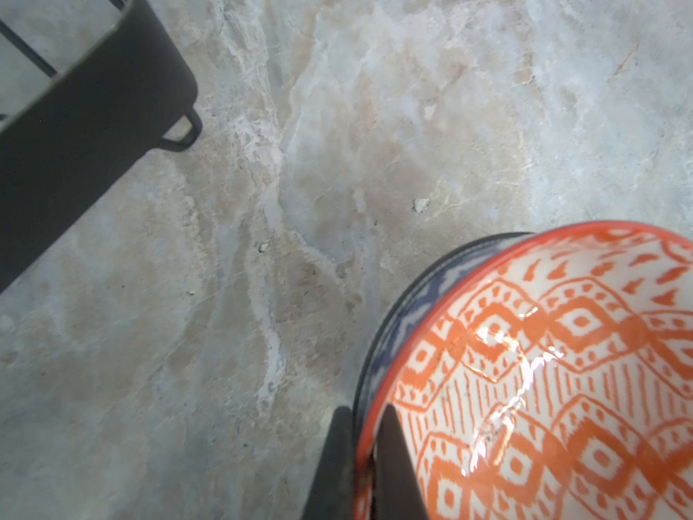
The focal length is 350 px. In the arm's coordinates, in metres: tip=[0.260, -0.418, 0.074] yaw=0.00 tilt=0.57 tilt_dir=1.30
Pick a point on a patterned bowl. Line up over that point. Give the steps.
Patterned bowl: at (568, 367)
Going straight down, the gripper lands at: (334, 359)
Error right in the image ≈ 0.082 m
Error up in the image ≈ 0.005 m, ignoring height (the point only appears below the landing spot because of the viewpoint)
Image right, in the arm's axes = (cos(yaw), sin(yaw)) = (cos(0.00), sin(0.00)) = (1.000, 0.000)
Image up, in the arm's axes = (-sin(yaw), cos(yaw)) = (0.000, 1.000)
Move = error right * image right + error up * image up = 0.082 * (1.000, 0.000) + 0.005 * (0.000, 1.000) = (0.082, 0.005) m
Target = tip + move = (0.260, -0.418) + (0.082, 0.005) = (0.342, -0.413) m
Length of the move = sqrt(0.082^2 + 0.005^2) = 0.082 m
Already lined up (within 0.02 m)? 0.082 >= 0.02, so no
